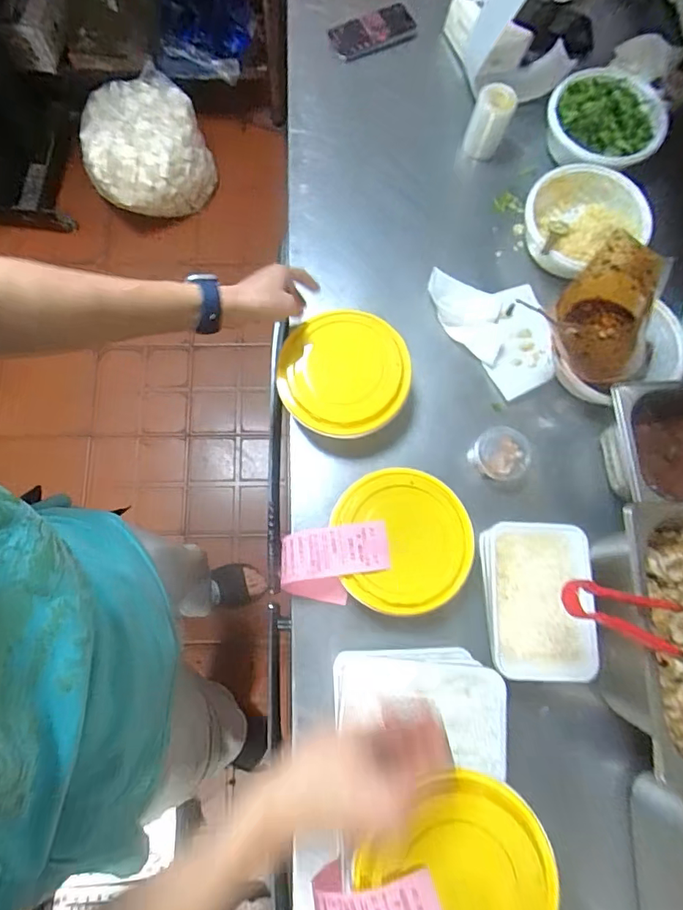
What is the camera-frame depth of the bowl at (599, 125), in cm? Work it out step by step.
Edge pixels: (545, 118), (669, 118)
True size across the line of sight: about 19.0 cm
Size in pixels = 669 - 545 = 124 px
Focal length: about 480 px
Depth = focal length * true size / size in pixels = 480 * 19.0 / 124 = 73.5 cm
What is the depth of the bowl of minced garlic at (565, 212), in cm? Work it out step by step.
Edge pixels: (523, 222), (653, 222)
True size across the line of sight: about 18.8 cm
Size in pixels = 653 - 523 = 130 px
Depth = focal length * true size / size in pixels = 480 * 18.8 / 130 = 69.4 cm
